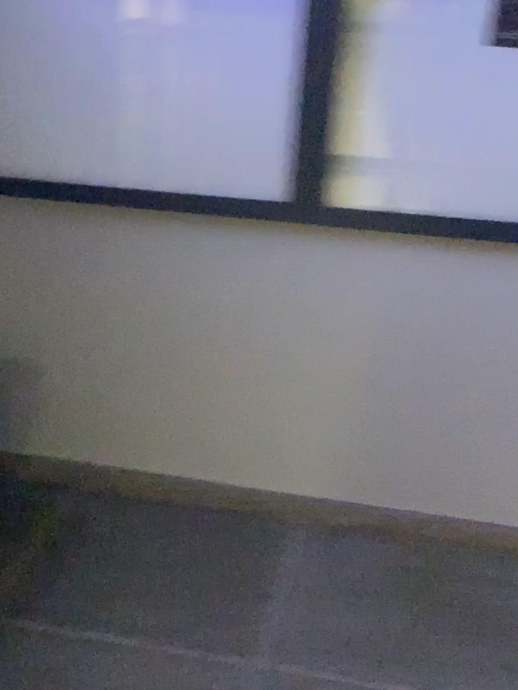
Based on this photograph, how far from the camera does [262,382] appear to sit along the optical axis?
282 centimetres

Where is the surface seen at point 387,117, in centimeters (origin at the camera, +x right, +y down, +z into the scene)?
(32, -56, 253)

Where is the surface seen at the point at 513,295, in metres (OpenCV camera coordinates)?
(0.64, -0.13, 2.63)

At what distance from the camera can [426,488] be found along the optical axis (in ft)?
9.33

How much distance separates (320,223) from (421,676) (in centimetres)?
112

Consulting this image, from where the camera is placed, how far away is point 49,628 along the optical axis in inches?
93.5

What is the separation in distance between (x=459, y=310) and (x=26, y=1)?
136 cm

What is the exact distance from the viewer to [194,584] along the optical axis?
2.59m

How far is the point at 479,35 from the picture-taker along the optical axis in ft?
7.96

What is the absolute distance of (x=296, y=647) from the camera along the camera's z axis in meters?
2.37

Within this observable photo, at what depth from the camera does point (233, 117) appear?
2.59 metres

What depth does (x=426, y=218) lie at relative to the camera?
2.59m

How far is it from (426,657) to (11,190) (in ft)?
5.24

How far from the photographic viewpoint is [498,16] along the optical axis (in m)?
2.41

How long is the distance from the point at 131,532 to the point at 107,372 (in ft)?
1.48

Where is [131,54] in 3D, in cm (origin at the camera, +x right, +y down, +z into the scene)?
(-32, -73, 257)
